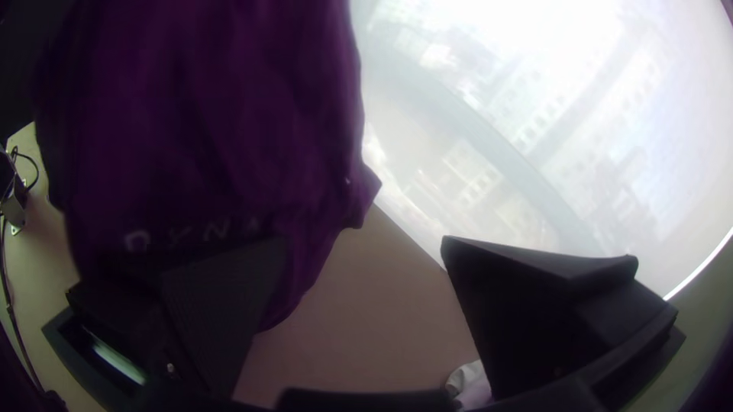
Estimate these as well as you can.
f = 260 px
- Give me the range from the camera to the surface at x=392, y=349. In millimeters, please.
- 340 millimeters
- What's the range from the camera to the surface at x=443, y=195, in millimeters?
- 699 millimeters
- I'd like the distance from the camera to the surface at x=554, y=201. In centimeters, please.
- 51.1 centimeters
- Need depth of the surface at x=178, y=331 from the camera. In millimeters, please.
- 41 millimeters
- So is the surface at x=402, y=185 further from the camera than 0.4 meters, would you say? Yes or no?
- yes
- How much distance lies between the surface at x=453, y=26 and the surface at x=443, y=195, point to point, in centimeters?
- 44.3 centimeters
